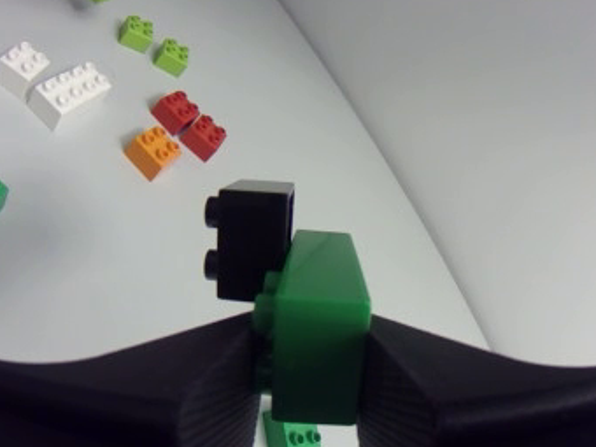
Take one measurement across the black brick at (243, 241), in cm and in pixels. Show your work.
Real size ≈ 2.0 cm
Edge pixels: (216, 241), (290, 241)
Apparent size = 290 - 216 = 74 px
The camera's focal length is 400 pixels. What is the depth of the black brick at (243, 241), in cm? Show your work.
Depth = focal length × real size / apparent size = 400 × 2.0 / 74 = 10.8 cm
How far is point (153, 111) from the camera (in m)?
0.323
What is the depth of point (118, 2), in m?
0.372
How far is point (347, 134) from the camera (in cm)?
68.8
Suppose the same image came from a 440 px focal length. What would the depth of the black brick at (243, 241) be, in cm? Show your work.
Depth = focal length × real size / apparent size = 440 × 2.0 / 74 = 11.9 cm
